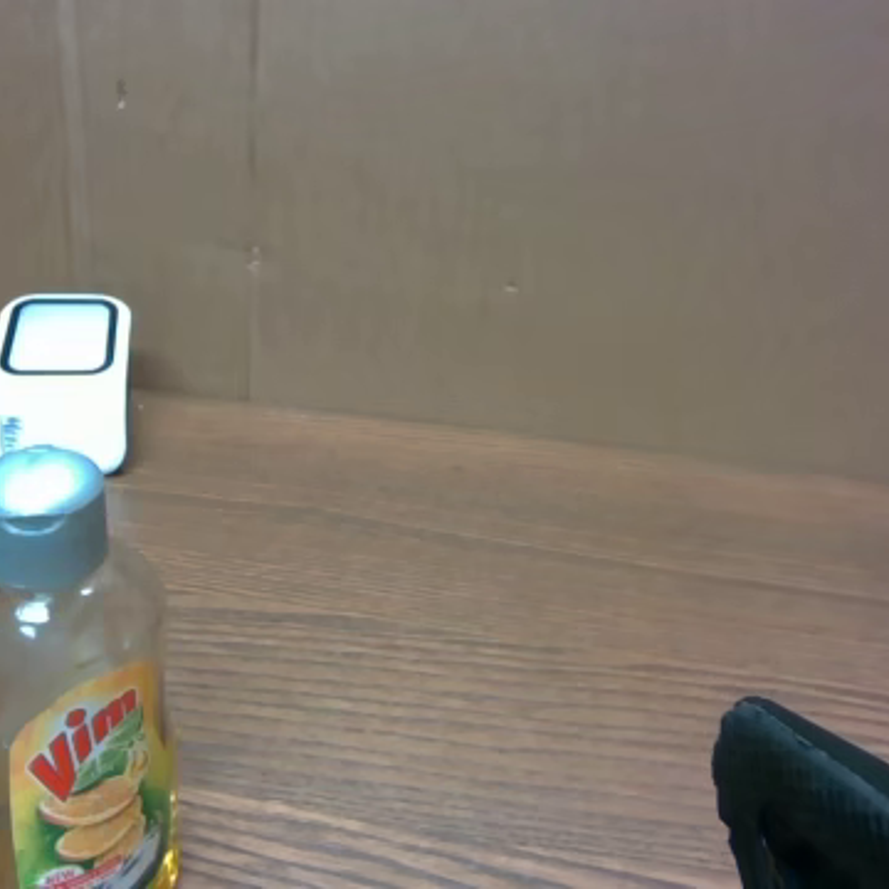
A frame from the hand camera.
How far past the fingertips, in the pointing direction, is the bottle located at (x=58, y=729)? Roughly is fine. About 3 inches
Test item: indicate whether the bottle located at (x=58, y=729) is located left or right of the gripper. Left
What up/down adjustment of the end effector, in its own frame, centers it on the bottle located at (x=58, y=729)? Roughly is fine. Down 3 inches
